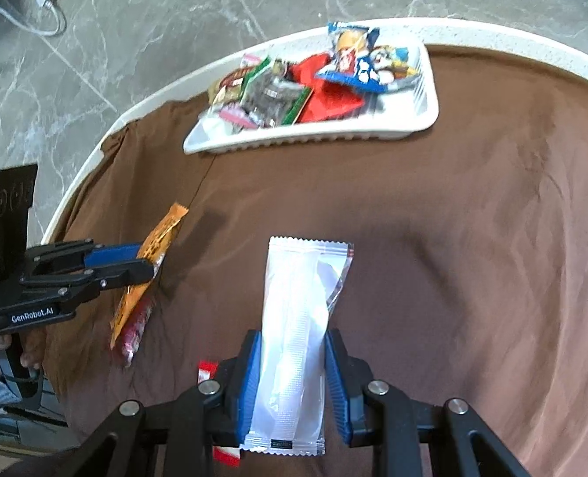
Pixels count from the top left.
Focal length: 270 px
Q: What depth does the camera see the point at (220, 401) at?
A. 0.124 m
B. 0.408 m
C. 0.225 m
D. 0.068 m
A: D.
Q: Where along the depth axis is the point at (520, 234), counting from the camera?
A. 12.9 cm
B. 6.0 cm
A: A.
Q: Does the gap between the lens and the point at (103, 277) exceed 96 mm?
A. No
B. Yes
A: B.
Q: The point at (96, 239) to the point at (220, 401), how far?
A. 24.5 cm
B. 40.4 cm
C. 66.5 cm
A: B.
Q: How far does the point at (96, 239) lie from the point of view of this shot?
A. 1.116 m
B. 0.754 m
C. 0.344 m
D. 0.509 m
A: C.
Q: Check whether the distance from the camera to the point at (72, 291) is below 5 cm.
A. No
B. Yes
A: A.
